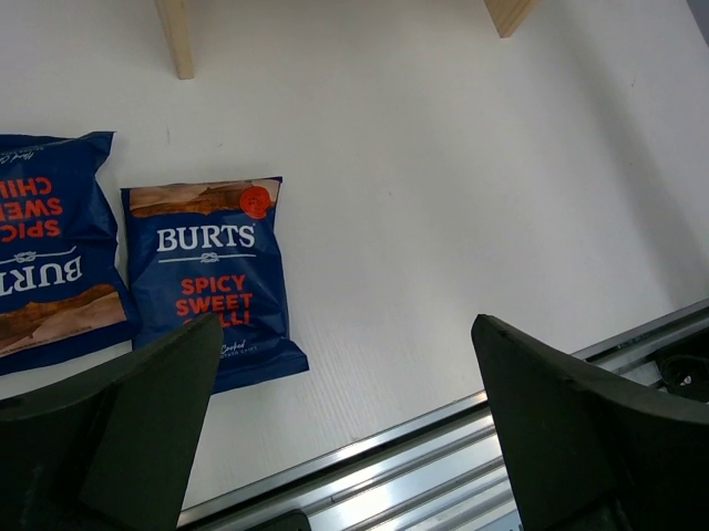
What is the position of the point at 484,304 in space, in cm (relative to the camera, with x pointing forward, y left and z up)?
(44.3, -13.2, -3.6)

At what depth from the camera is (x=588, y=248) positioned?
19.47 inches

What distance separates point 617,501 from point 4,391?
401 millimetres

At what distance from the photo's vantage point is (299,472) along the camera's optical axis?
363 millimetres

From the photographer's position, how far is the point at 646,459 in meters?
0.063

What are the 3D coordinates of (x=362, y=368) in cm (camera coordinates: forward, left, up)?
(39.6, -0.6, -9.1)

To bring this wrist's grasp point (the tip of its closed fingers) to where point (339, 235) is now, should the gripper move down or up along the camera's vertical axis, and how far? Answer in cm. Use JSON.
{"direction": "up", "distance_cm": 5.3}

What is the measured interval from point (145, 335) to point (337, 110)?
287 millimetres

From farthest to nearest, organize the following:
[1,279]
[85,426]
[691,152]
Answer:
[691,152], [1,279], [85,426]

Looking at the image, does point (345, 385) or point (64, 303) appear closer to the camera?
point (64, 303)

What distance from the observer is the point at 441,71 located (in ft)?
1.632

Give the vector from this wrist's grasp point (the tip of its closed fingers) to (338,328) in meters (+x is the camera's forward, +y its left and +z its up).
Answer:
(0.250, 0.014, -0.035)

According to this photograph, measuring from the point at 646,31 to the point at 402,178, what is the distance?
1.532 feet

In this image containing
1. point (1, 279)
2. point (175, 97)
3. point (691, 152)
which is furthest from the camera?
point (691, 152)

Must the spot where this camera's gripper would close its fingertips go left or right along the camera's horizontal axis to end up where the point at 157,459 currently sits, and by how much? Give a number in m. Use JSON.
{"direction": "left", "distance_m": 0.044}

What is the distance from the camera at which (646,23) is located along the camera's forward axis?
613 millimetres

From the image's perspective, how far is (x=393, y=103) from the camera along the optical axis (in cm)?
47.0

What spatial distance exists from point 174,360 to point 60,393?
3.0cm

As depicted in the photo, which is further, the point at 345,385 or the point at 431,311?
the point at 431,311

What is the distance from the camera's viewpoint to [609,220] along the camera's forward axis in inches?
20.17

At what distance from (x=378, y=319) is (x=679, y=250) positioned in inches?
15.97

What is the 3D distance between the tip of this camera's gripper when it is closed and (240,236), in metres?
0.238

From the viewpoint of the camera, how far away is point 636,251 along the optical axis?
512 millimetres

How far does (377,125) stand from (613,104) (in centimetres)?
33.5

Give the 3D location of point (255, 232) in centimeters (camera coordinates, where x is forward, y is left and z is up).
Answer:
(36.8, 8.6, 3.1)

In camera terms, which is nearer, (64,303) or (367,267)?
(64,303)

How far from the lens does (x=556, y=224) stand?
0.490 meters
